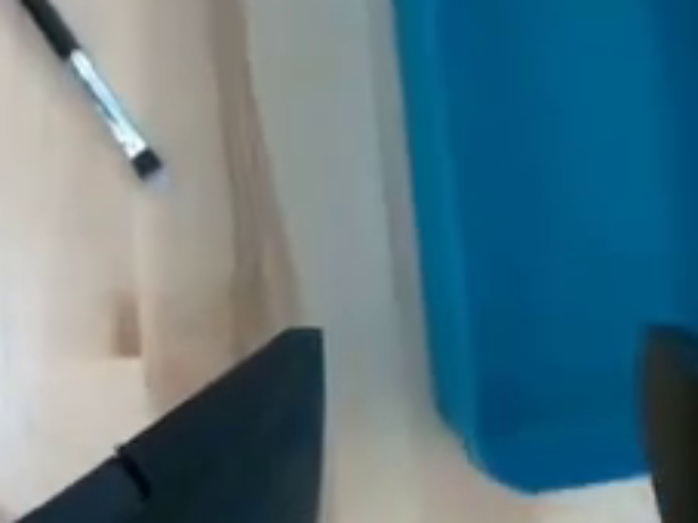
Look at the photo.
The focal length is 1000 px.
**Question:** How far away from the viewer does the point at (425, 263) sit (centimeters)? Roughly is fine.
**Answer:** 35

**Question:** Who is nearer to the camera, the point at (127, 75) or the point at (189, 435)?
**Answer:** point at (189, 435)

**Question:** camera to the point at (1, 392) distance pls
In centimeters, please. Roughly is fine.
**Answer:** 33

